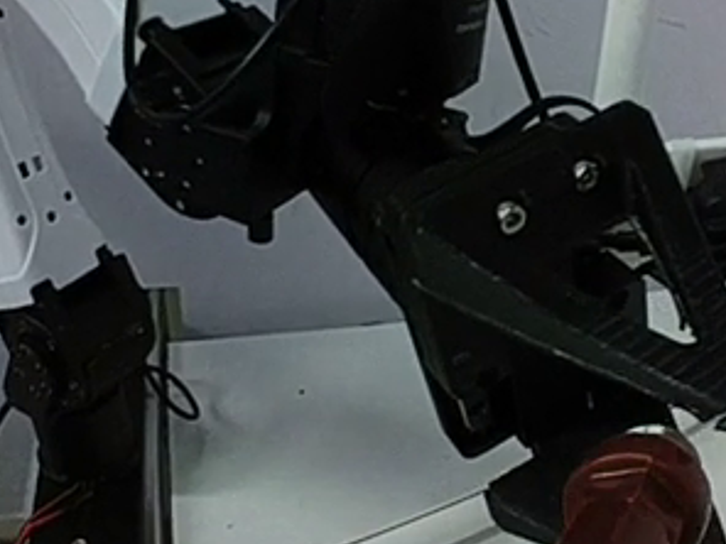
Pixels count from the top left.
Relative to the camera, the spot at 15,109 sits at a depth of 429 millimetres.
The camera depth at the spot at 118,216 is 663 millimetres.
Looking through the camera, the spot at 148,258 is about 684 millimetres away.
As for the spot at 214,476 and the spot at 18,351, the farther away is the spot at 214,476.
